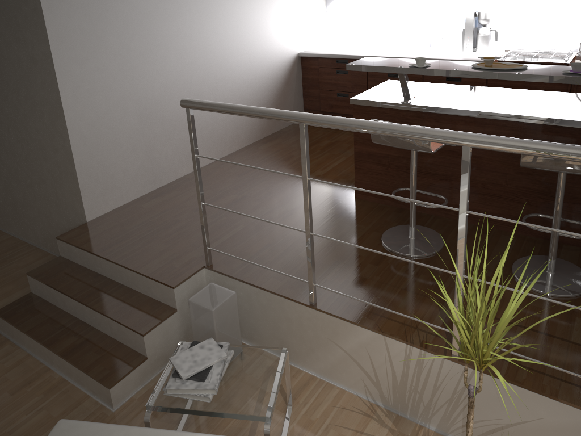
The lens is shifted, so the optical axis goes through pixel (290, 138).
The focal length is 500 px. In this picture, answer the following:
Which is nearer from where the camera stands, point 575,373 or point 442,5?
point 575,373

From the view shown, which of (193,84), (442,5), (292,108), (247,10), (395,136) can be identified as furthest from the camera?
(292,108)

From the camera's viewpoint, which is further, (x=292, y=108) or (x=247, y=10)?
(x=292, y=108)

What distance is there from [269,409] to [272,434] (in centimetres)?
46

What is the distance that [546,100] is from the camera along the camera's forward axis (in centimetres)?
323

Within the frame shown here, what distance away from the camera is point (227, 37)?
4715 millimetres

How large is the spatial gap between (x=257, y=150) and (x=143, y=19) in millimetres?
1738

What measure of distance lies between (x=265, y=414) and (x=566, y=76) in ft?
7.24

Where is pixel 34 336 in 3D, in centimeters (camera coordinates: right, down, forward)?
(-153, 119, 297)

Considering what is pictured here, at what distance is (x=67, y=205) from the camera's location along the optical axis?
3.81 meters

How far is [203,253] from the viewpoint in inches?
126

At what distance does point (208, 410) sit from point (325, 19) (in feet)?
16.0

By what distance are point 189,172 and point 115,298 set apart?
1639 mm

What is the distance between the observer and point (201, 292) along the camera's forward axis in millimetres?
2751

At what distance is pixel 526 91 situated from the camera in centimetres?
348

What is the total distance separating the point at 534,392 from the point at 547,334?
14.6 inches

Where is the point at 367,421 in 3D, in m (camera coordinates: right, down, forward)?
(0.38, 1.40, 2.45)

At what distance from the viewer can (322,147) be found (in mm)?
4989

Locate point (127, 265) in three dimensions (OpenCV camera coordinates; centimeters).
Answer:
(-102, 80, 310)

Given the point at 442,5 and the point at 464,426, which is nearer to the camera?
the point at 464,426

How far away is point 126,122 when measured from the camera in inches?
153

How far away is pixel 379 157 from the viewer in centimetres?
360

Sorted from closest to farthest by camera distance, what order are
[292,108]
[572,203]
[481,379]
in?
[481,379] → [572,203] → [292,108]
